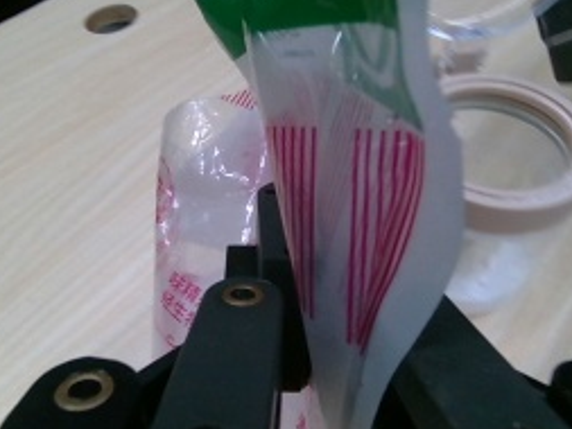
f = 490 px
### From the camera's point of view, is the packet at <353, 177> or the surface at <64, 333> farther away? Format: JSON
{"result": "surface at <64, 333>"}

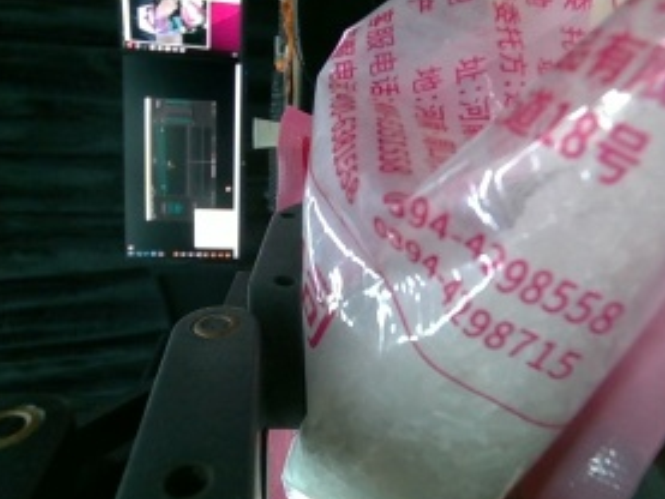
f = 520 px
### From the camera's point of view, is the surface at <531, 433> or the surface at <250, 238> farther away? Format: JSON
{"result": "surface at <250, 238>"}

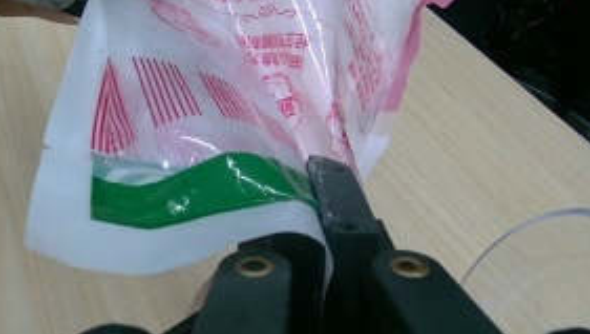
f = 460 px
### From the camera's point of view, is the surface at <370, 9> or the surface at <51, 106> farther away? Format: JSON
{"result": "surface at <51, 106>"}

